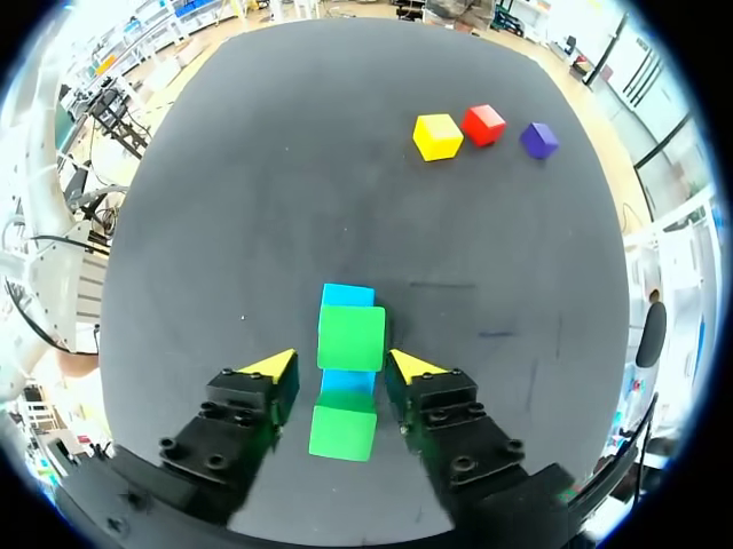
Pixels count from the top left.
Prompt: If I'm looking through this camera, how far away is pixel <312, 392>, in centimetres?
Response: I'd say 15.4 centimetres.

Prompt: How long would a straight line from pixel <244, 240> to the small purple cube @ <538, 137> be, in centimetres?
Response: 30.4 centimetres or so.

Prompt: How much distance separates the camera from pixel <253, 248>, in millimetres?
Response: Its depth is about 179 millimetres.

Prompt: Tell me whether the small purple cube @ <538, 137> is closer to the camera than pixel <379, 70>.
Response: yes

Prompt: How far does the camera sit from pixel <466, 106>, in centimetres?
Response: 20.6 centimetres.

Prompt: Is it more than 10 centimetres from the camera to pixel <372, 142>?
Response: yes

